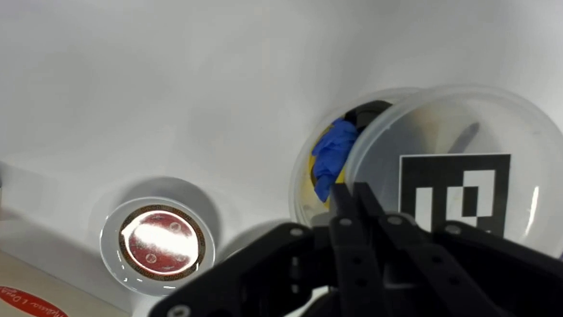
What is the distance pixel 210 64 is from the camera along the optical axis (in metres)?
0.25

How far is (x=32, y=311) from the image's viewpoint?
0.847 feet

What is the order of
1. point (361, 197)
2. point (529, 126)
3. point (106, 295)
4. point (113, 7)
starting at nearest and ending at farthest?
point (361, 197) < point (529, 126) < point (113, 7) < point (106, 295)

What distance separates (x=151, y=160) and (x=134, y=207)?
39mm

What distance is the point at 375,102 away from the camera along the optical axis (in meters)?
0.24

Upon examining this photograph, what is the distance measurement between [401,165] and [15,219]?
11.36 inches

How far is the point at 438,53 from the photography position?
0.795ft

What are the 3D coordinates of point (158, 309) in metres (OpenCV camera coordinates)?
(-0.030, 0.037, 0.087)

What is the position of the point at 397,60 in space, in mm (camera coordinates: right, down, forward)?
(80, -68, 244)

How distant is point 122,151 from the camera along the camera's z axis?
0.864ft

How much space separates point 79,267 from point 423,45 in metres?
0.32

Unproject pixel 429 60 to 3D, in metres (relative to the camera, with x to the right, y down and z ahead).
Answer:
(0.102, -0.068, 0.244)

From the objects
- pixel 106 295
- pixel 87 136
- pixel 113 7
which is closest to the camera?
pixel 113 7

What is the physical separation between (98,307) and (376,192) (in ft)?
0.83

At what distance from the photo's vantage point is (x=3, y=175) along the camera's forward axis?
269mm

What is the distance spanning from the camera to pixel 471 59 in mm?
243

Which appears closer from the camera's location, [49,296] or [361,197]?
[361,197]

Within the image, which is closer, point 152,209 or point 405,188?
point 405,188

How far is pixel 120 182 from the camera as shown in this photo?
270 mm

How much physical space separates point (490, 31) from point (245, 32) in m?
0.17

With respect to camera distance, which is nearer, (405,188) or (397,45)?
(405,188)

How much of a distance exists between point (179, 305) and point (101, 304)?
0.851ft

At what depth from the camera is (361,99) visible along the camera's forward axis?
25.2cm
